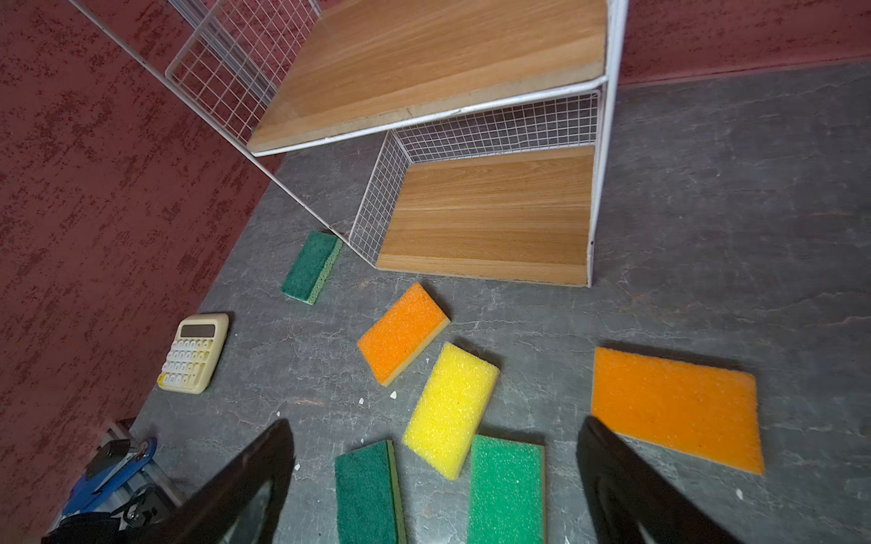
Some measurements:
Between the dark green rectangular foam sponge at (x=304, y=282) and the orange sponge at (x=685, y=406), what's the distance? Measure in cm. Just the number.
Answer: 50.2
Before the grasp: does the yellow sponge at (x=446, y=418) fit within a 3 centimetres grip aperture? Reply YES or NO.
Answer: NO
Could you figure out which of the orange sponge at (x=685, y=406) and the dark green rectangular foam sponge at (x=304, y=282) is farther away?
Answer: dark green rectangular foam sponge
